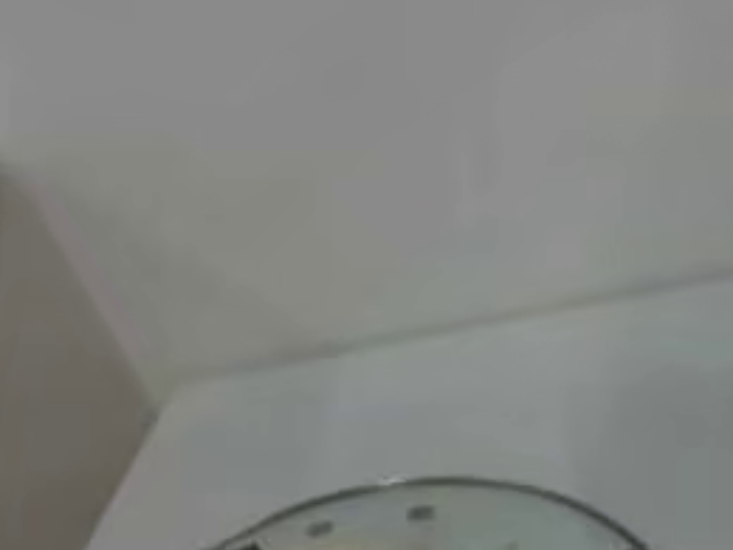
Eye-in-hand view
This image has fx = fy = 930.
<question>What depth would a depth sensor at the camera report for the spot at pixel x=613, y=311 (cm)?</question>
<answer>64.5 centimeters</answer>
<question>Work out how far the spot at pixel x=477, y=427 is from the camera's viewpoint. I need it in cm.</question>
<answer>55.1 centimeters</answer>
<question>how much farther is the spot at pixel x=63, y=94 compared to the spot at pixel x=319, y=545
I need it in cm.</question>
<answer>22.4 centimeters</answer>
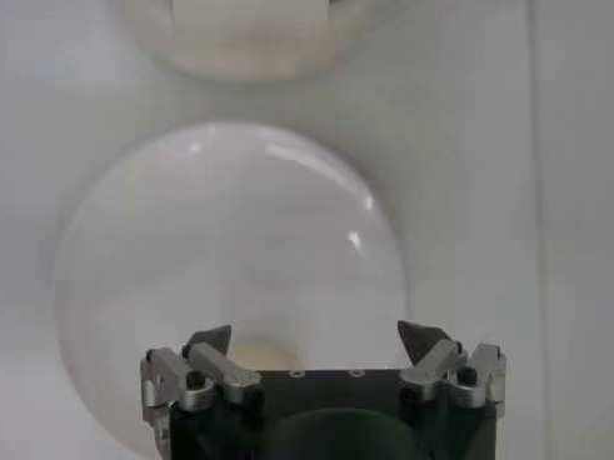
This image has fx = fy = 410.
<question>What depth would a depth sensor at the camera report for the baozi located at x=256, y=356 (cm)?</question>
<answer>38.6 centimeters</answer>
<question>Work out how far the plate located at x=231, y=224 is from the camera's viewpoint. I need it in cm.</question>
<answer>38.8 centimeters</answer>
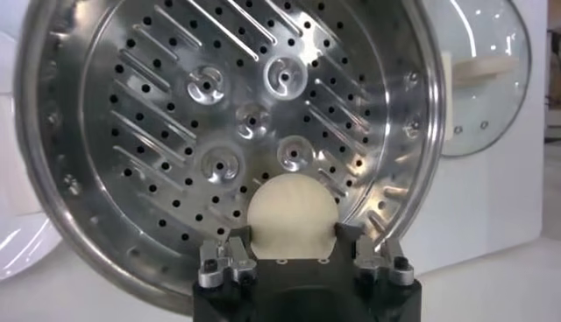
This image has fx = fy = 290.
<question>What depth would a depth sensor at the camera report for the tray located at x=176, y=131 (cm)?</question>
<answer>25.5 centimeters</answer>
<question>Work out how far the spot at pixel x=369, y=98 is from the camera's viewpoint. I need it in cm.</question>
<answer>28.9 centimeters</answer>
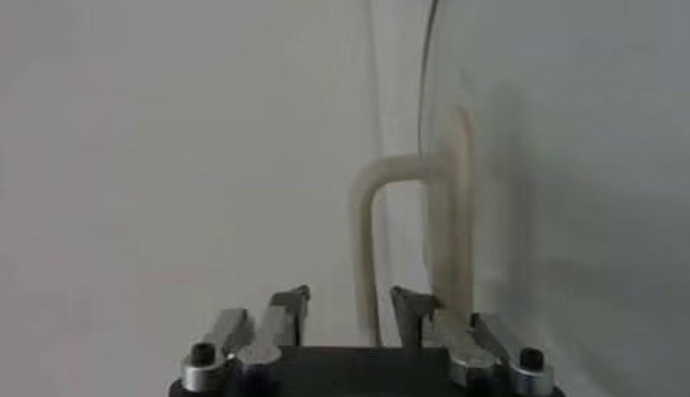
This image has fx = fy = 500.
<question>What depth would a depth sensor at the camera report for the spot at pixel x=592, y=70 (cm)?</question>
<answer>13.8 centimeters</answer>
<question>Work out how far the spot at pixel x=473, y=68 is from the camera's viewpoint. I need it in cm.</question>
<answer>20.9 centimeters</answer>
